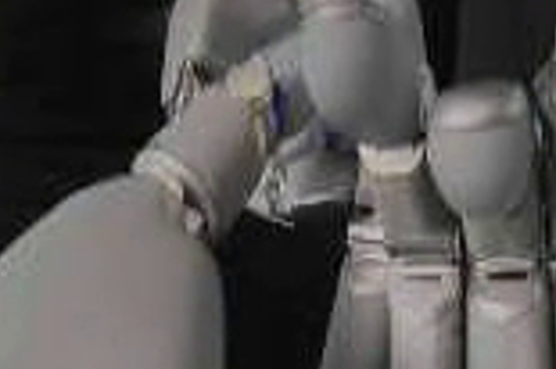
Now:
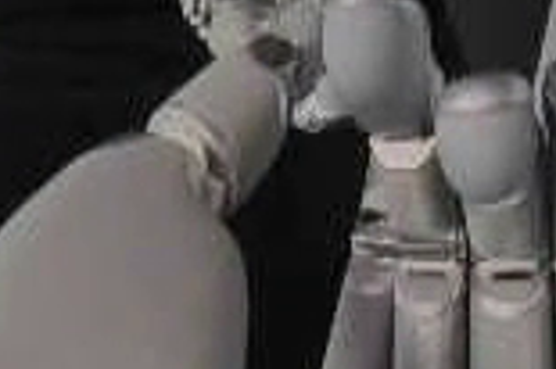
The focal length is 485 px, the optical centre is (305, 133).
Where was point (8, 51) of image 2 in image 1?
[22, 171]
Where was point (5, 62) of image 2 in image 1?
[18, 181]
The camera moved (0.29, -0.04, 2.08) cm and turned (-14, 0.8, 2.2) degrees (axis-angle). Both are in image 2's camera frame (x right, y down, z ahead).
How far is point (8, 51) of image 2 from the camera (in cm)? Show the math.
Same point in image 1: (22, 171)
Lens distortion: too large to triangulate
Depth by eye ≈ 126.9 cm
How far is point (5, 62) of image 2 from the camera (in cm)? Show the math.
Same point in image 1: (18, 181)
Lens distortion: too large to triangulate
Depth by eye ≈ 124.3 cm
